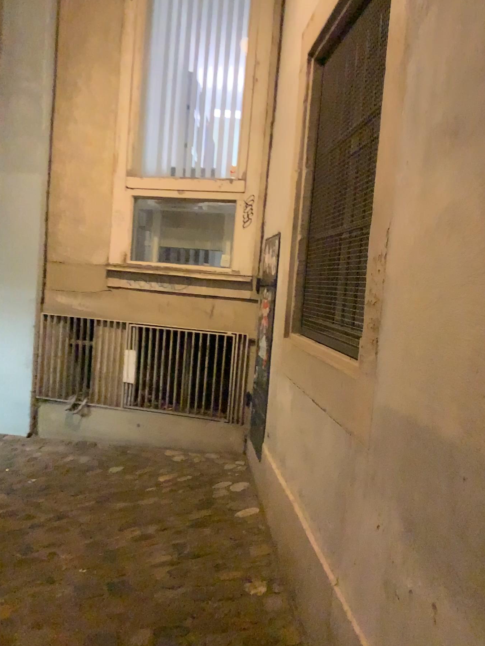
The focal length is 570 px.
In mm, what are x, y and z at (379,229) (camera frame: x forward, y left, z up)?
(1407, -338, 232)

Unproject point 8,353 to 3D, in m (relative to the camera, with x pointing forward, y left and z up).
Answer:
(4.19, 1.72, -0.23)

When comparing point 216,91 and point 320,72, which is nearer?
point 320,72

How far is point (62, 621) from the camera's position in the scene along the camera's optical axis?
6.33 ft

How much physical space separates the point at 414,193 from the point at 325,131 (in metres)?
1.24

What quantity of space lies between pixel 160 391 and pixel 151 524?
1.32 metres

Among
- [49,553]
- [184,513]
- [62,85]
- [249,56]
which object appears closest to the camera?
[49,553]

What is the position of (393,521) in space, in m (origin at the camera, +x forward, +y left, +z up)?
(1.25, -0.33, -0.43)

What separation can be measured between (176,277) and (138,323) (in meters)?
0.42

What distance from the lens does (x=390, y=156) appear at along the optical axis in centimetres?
137

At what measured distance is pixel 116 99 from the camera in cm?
384

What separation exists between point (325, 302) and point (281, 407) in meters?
0.61

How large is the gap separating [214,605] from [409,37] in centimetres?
191

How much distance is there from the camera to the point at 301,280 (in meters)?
2.51

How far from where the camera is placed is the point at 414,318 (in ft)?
3.99

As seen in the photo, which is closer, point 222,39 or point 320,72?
point 320,72

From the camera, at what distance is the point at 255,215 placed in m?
3.54

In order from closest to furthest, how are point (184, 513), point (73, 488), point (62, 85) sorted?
1. point (184, 513)
2. point (73, 488)
3. point (62, 85)

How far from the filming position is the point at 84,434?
4001 millimetres

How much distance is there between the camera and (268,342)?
3.15 metres

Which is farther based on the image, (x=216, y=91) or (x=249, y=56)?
(x=216, y=91)

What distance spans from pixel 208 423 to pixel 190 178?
178 centimetres

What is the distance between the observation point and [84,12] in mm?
3887
